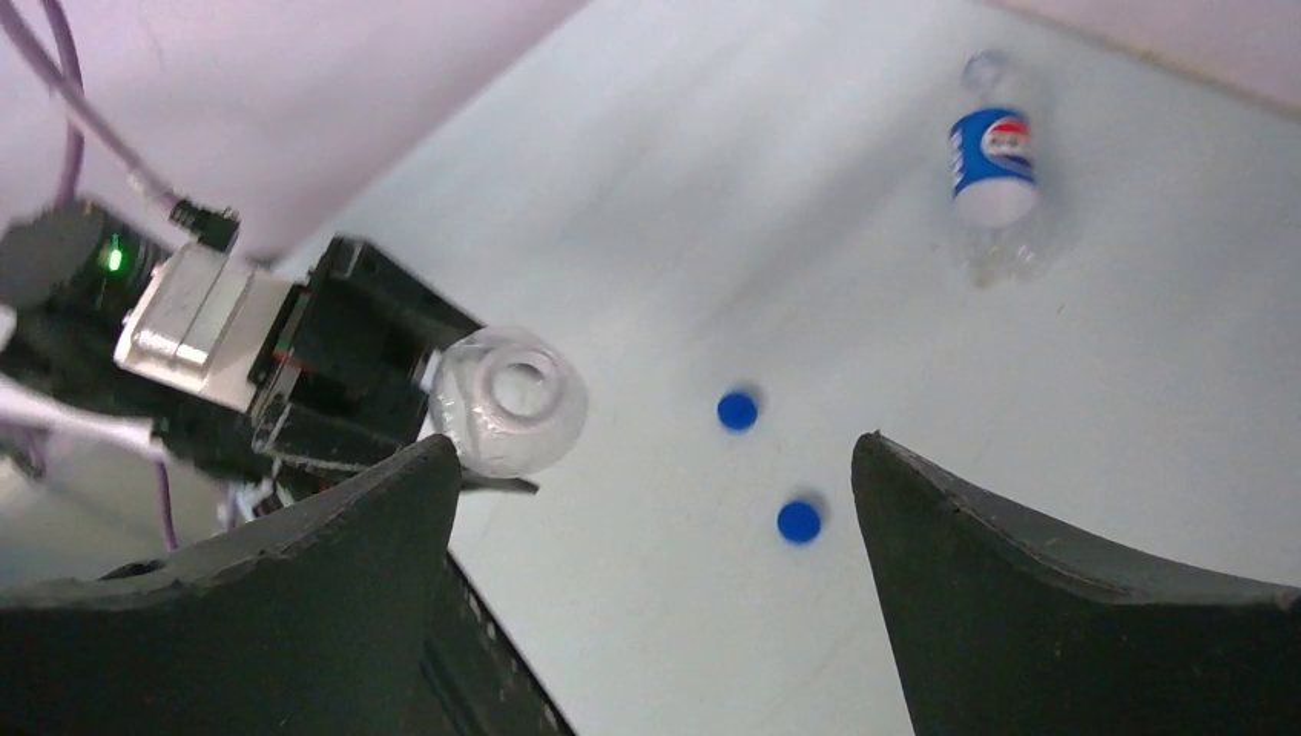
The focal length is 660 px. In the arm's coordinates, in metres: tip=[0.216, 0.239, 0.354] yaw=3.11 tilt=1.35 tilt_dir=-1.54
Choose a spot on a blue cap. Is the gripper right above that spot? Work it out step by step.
Blue cap: at (801, 517)
Where the gripper would land: (792, 613)
Error right in the image ≈ 0.012 m
Error up in the image ≈ 0.063 m
Image right, in the arm's axes = (cos(yaw), sin(yaw)) = (cos(3.11), sin(3.11)) = (-1.000, 0.032)
Image up, in the arm's axes = (-sin(yaw), cos(yaw)) = (-0.032, -1.000)
Move = error right × image right + error up × image up = 0.012 × (-1.000, 0.032) + 0.063 × (-0.032, -1.000) = (-0.014, -0.063) m
Goal = tip + move = (0.216, 0.239) + (-0.014, -0.063) = (0.202, 0.176) m
Length of the move = √((-0.014)² + (-0.063)²) = 0.065 m
Lined up (within 0.02 m)? 0.065 ≥ 0.02, so no
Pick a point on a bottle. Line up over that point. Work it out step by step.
Bottle: at (508, 394)
Where the gripper would land: (792, 613)
Error right in the image ≈ -0.074 m
Error up in the image ≈ 0.049 m
Image right, in the arm's axes = (cos(yaw), sin(yaw)) = (cos(3.11), sin(3.11)) = (-1.000, 0.032)
Image up, in the arm's axes = (-sin(yaw), cos(yaw)) = (-0.032, -1.000)
Move = error right × image right + error up × image up = -0.074 × (-1.000, 0.032) + 0.049 × (-0.032, -1.000) = (0.072, -0.051) m
Goal = tip + move = (0.216, 0.239) + (0.072, -0.051) = (0.288, 0.188) m
Length of the move = √(0.072² + (-0.051)²) = 0.088 m
Already lined up (within 0.02 m)? 0.088 ≥ 0.02, so no
